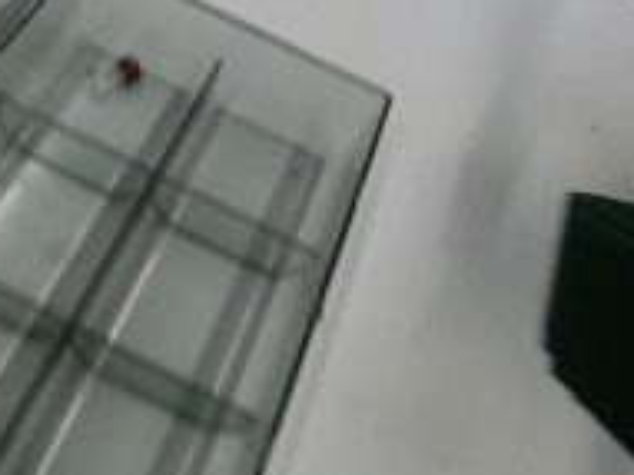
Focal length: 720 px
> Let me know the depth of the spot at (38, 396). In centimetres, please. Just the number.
20.9
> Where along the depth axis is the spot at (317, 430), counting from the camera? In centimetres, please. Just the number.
24.2
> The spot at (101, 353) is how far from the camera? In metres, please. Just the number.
0.223
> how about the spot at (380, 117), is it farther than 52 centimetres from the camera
no
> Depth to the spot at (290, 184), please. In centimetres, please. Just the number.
28.4
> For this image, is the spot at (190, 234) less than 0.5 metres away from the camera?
yes
